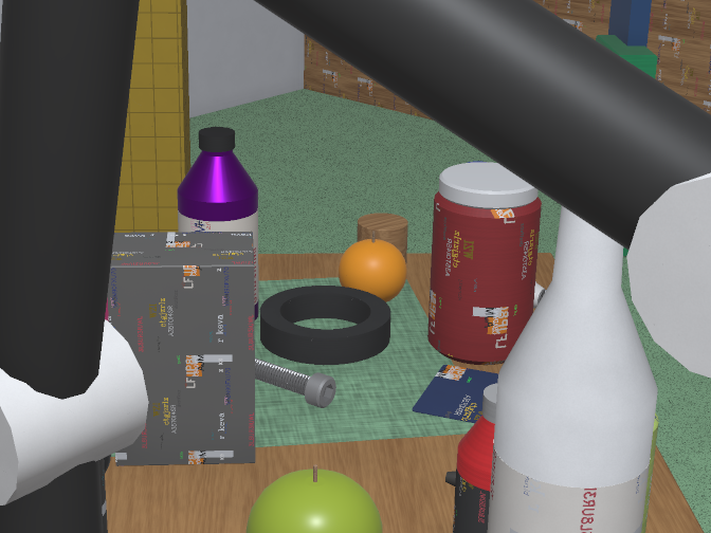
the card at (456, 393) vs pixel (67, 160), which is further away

the card at (456, 393)

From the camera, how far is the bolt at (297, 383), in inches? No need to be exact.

40 inches

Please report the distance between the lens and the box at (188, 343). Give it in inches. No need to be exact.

36 inches

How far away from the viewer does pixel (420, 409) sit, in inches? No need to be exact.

40 inches

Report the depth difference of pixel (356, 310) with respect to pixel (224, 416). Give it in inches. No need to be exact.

9 inches

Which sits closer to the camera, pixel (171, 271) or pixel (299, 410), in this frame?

pixel (171, 271)

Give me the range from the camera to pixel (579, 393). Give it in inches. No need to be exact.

25 inches

